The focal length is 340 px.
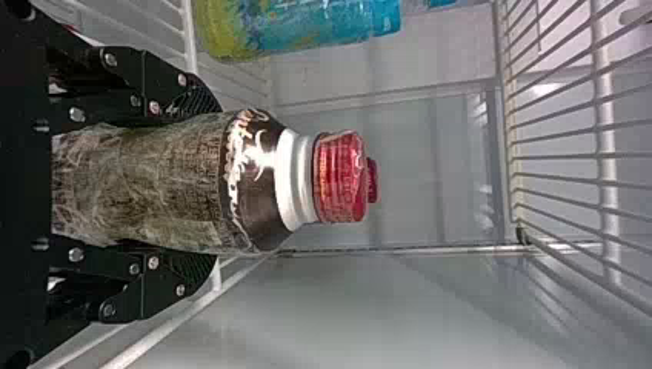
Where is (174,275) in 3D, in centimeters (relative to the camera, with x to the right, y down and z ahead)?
(-6.2, 3.7, 13.2)

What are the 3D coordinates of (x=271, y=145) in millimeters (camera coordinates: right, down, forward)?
(-20, -13, 114)

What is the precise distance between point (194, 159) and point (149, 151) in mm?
21

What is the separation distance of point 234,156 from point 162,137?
0.108 ft

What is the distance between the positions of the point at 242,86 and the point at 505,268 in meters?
0.326

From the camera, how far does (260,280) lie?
32.2 centimetres

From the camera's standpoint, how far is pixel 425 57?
388mm

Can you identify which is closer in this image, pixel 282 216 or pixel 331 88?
pixel 282 216

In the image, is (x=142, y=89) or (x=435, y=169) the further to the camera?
(x=435, y=169)

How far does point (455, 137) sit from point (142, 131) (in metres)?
0.350

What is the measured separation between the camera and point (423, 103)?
40.0cm

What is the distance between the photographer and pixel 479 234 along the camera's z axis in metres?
0.397

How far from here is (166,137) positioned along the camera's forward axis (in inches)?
4.75

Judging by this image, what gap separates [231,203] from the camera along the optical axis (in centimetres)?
10.9

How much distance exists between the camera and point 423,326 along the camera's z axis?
0.673 feet

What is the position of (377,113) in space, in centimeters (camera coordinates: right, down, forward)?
(5.7, -8.6, 41.0)

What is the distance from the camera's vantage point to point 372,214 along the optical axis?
42.1 cm

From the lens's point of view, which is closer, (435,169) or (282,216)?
(282,216)

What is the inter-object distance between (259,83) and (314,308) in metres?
0.281

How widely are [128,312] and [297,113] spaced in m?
0.341

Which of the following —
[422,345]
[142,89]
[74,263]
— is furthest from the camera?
[422,345]

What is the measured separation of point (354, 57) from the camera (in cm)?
40.4

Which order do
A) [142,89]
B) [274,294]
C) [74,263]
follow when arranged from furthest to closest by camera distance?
[274,294] > [142,89] > [74,263]
